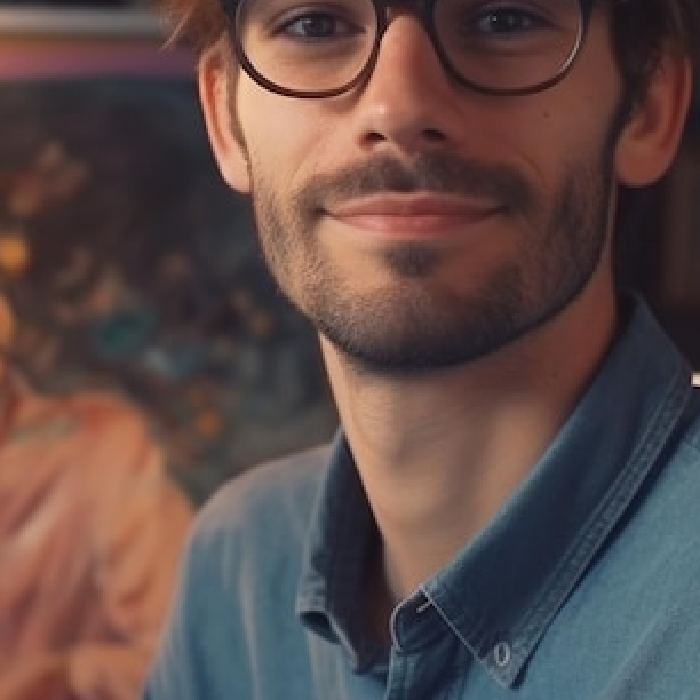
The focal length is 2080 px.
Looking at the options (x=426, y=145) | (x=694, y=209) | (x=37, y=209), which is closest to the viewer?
(x=426, y=145)

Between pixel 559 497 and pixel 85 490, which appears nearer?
pixel 559 497

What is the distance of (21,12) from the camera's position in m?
2.11

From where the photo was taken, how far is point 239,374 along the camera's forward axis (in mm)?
2172

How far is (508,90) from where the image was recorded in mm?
1380

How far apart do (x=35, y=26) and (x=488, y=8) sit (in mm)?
855

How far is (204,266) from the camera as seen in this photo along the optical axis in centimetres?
217

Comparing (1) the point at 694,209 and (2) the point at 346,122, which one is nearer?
(2) the point at 346,122

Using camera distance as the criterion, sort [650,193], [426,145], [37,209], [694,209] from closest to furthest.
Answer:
[426,145] < [650,193] < [37,209] < [694,209]

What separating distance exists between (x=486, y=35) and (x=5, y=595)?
0.97m

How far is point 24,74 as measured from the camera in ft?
6.94

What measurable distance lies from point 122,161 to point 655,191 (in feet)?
2.16

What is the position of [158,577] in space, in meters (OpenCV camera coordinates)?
(-0.20, 0.23, 2.16)

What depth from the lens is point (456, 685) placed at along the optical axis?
4.66 feet

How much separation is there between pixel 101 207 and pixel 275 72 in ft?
2.43

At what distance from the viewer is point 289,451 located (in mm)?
2179

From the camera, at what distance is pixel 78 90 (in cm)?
213

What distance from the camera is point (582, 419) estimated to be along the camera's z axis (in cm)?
141

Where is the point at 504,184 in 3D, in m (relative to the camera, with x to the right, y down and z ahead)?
(0.10, -0.11, 1.37)

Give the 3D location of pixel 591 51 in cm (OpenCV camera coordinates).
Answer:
(17, -21, 142)

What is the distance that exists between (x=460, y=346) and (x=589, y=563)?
0.17 metres

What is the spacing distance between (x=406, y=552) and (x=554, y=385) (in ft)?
0.60

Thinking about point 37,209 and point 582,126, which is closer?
point 582,126
